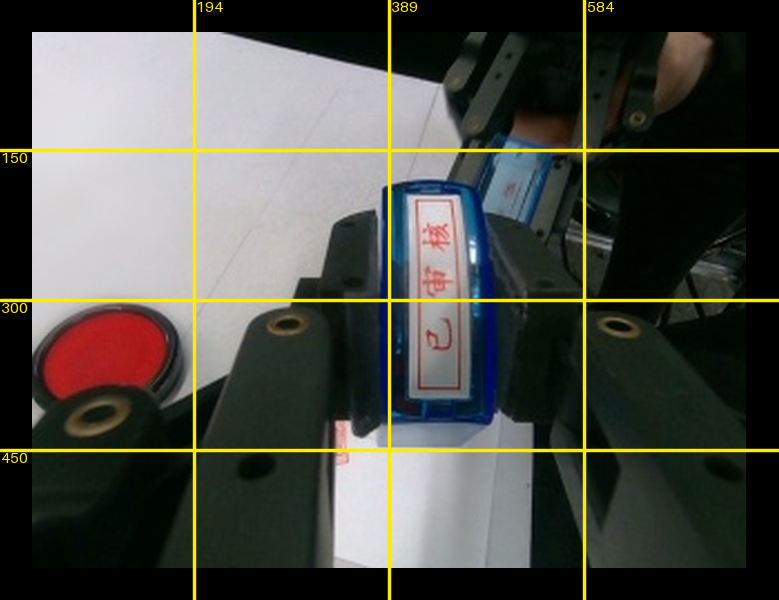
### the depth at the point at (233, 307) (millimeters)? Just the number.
288

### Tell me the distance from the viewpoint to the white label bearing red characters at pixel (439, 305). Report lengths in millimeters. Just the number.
89

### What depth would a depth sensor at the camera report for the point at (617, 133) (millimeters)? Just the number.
177

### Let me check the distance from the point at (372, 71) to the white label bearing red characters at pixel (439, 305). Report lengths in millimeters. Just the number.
478

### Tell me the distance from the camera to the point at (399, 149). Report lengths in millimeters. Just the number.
417

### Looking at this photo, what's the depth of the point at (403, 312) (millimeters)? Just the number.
89

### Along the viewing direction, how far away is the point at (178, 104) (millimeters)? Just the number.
415

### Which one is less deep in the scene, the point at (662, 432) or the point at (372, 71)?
point at (662, 432)

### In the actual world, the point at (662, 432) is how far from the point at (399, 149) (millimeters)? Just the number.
389

